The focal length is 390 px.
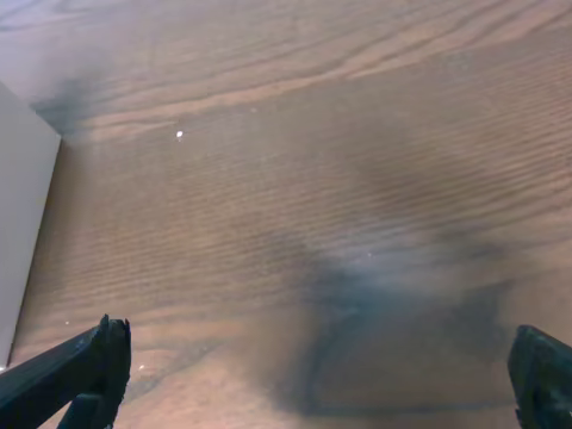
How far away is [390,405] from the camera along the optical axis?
17.5 centimetres

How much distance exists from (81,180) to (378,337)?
245mm

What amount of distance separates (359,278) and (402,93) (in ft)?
0.472

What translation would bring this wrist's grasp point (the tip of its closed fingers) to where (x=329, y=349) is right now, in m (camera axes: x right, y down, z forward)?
(0.014, 0.034, 0.100)

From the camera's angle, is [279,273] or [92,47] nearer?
[279,273]

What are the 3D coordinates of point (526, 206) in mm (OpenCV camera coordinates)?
(135, -4, 206)

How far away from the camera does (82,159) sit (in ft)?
1.037

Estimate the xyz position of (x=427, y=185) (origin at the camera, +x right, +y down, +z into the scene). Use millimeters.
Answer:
(86, -18, 228)

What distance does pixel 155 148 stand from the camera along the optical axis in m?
0.302

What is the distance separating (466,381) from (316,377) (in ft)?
0.232

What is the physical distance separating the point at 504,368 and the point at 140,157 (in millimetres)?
273

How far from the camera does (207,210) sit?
0.849 ft

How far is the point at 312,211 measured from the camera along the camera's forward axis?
239 millimetres

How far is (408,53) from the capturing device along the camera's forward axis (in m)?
0.292

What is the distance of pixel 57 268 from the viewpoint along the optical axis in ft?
0.866

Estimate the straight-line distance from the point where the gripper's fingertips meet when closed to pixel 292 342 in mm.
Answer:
112

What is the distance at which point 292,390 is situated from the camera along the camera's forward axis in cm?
19.0

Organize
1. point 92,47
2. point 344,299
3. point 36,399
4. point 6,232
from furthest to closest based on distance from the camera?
point 92,47, point 6,232, point 344,299, point 36,399

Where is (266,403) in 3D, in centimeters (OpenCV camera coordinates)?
(-0.9, 9.2, 19.0)

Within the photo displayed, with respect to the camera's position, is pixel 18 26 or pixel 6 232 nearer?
pixel 6 232

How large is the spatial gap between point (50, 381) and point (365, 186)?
19.6cm

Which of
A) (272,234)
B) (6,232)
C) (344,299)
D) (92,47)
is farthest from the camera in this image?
(92,47)

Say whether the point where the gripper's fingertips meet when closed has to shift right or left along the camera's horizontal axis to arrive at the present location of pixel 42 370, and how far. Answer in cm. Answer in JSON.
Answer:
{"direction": "left", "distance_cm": 5.1}

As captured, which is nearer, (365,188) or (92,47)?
(365,188)

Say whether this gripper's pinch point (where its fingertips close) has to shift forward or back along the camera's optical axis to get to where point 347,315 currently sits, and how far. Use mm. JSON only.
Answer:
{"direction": "forward", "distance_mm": 107}

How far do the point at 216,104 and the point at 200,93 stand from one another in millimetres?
22

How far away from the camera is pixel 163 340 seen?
0.721 feet
